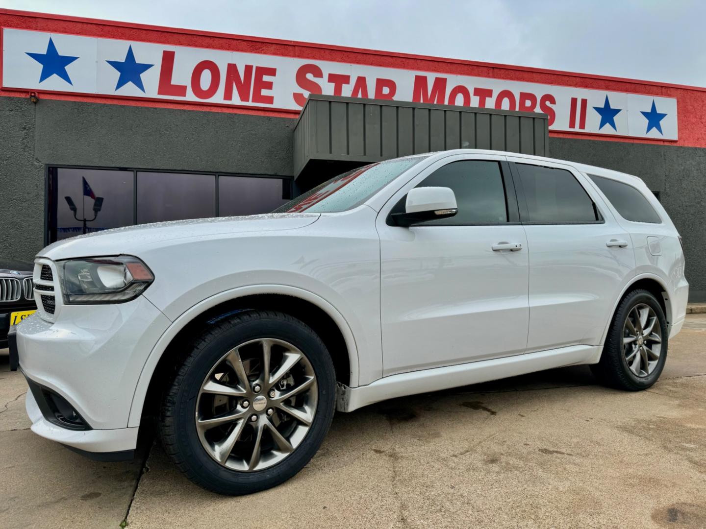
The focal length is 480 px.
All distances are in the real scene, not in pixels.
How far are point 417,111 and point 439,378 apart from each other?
565 cm

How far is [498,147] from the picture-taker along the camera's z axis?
779 cm

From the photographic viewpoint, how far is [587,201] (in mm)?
3605

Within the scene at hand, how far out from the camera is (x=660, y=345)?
12.6 feet

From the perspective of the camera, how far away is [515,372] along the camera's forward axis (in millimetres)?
3006

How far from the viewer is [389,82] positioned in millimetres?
9180

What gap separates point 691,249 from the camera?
11.6 m

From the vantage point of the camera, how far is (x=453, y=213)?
2.52 metres

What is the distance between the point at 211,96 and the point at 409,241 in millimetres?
7037

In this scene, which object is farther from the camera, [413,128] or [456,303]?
[413,128]

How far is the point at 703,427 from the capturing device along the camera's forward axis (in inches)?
116

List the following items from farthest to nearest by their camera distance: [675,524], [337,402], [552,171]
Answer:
1. [552,171]
2. [337,402]
3. [675,524]

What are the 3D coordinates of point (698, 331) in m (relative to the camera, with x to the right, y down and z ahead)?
(5.24, 1.01, 7.28)

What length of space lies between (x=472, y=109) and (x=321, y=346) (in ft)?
21.1

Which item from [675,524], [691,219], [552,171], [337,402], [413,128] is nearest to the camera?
[675,524]

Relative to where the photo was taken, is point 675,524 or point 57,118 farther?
point 57,118

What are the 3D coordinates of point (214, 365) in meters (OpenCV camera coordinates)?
(-0.59, 0.43, 2.04)

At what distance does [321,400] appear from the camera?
2.31m

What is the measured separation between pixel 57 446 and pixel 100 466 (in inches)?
18.1

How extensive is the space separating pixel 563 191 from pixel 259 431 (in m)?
2.69

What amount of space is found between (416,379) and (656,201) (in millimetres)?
3098

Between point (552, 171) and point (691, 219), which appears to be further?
point (691, 219)

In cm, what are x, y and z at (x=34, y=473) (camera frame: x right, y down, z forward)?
(-159, 104, 239)
